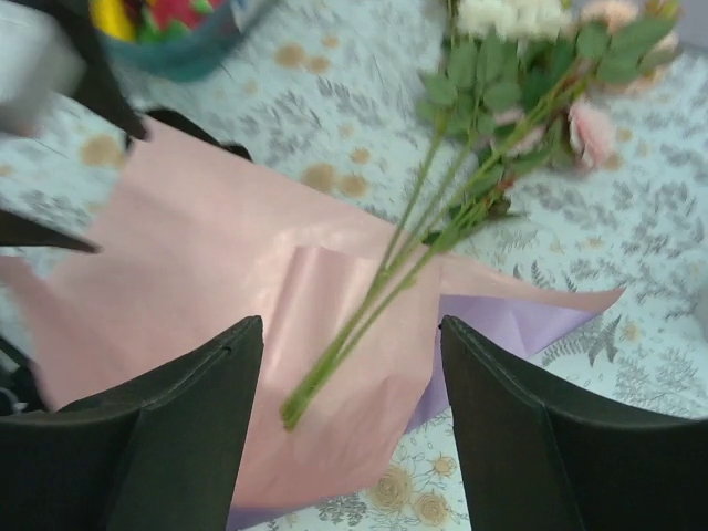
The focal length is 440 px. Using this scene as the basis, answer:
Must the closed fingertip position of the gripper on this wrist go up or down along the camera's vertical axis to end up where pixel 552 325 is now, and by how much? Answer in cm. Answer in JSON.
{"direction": "down", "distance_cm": 2.7}

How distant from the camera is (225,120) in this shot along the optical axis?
528 millimetres

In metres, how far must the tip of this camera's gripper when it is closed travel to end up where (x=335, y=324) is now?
0.292

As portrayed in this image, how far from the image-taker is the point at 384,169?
1.611 feet

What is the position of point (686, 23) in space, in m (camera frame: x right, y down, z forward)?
(0.388, -0.289, 0.504)

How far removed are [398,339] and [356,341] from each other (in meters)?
0.041

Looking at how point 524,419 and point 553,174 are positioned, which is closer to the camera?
point 524,419

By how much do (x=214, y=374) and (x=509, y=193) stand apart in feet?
1.433

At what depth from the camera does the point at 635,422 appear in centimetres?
6.3

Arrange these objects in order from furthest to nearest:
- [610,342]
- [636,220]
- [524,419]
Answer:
1. [636,220]
2. [610,342]
3. [524,419]

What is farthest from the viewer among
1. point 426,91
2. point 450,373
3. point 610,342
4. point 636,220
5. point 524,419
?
point 426,91

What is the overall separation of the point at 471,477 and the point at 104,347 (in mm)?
450

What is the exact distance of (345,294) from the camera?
0.447 meters

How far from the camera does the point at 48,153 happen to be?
533 millimetres

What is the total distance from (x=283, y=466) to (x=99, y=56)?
13.95 inches

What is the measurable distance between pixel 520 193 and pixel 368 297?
201mm

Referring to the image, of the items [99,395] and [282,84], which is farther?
[282,84]

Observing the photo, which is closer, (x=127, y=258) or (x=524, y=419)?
(x=524, y=419)

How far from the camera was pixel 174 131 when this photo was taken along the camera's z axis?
52.2 cm

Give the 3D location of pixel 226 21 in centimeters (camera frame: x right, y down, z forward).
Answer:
(-14.8, -28.7, 49.6)

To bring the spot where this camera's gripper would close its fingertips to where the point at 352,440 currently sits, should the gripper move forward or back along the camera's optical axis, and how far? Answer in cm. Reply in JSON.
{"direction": "forward", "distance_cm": 25.7}

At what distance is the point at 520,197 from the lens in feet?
1.539

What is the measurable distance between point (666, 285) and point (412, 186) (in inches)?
10.86

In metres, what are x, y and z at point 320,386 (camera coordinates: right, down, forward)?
(-0.033, 0.112, 0.421)

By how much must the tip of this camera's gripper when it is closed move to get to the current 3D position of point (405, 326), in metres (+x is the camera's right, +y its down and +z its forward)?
(0.052, 0.037, 0.283)

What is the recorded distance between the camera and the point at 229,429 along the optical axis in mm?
111

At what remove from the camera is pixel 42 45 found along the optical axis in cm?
15.7
